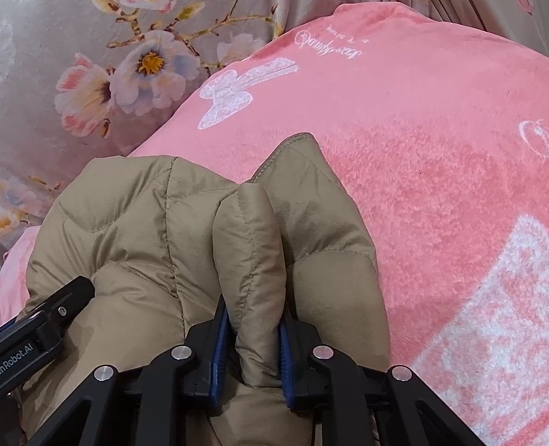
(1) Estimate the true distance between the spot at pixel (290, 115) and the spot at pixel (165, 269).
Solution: roughly 24.2 cm
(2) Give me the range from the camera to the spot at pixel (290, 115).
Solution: About 29.3 cm from the camera.
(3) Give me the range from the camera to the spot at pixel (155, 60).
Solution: 48.0 cm from the camera.
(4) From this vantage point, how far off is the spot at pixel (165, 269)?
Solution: Close to 12.3 cm.
